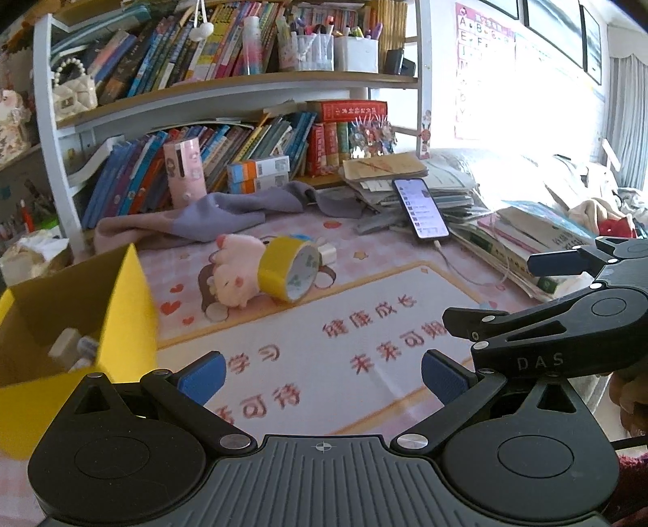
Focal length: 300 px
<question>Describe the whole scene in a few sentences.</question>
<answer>A cluttered desk with a pink checked cover holds an open yellow box, a roll of yellow tape, a pink plush toy and a phone plugged into a cable. Behind it, shelves are packed with books and pen holders, and more books and papers are piled on the right. A black gripper reaches in from the bottom and right edges of the view.</answer>
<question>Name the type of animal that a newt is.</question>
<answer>A newt is an amphibian.</answer>
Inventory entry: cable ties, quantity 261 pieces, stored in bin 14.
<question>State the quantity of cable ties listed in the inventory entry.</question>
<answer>The entry lists 261 pieces.</answer>
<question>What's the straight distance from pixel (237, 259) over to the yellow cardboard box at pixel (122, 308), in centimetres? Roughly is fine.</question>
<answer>17cm</answer>
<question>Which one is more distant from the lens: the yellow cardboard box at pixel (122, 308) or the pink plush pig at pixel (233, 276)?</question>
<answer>the pink plush pig</answer>
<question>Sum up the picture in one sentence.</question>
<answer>A black gripper is held over a messy study desk covered with assorted items, with full bookshelves behind it.</answer>
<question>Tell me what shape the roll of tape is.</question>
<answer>It is a round ring with a hollow centre.</answer>
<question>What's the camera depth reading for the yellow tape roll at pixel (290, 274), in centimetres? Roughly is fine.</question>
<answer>40cm</answer>
